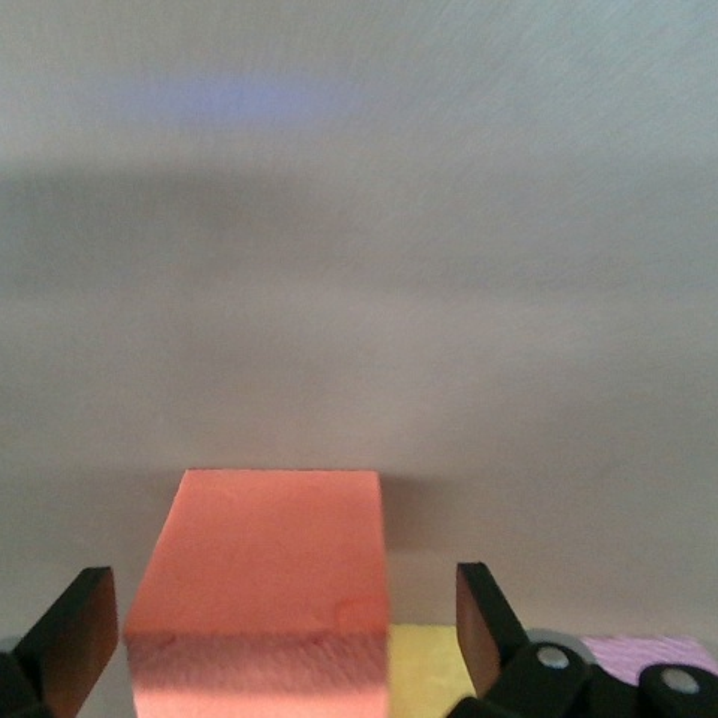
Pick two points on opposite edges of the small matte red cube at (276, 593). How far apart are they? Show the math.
Real span ≈ 5.7 cm
Opposite edges: (138, 593), (388, 593)
Span in pixels = 388 − 138 = 250 px
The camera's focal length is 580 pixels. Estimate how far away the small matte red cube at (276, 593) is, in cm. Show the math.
Distance from the camera = focal length × real span / span in pixels = 580 × 5.7 / 250 = 13.2 cm
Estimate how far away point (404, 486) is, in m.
0.182
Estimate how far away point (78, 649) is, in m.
0.126
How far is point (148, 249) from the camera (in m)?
0.153
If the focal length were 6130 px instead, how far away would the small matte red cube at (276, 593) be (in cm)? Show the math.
Distance from the camera = focal length × real span / span in pixels = 6130 × 5.7 / 250 = 139.8 cm
